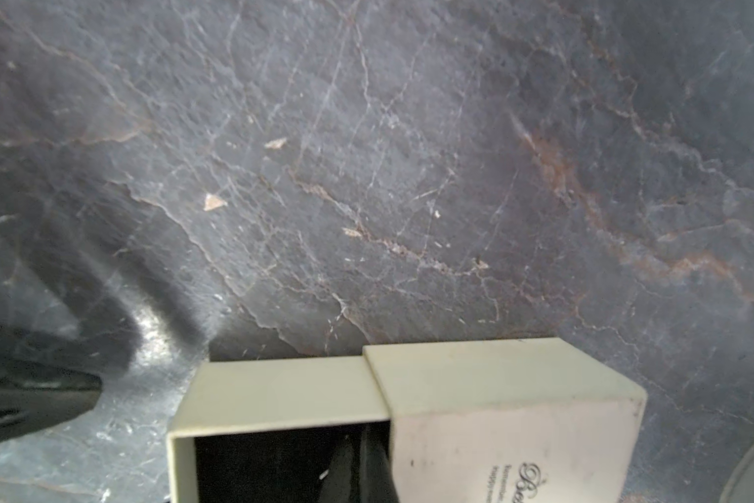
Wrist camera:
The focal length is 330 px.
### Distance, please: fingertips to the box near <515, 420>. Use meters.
I estimate 0.046m.

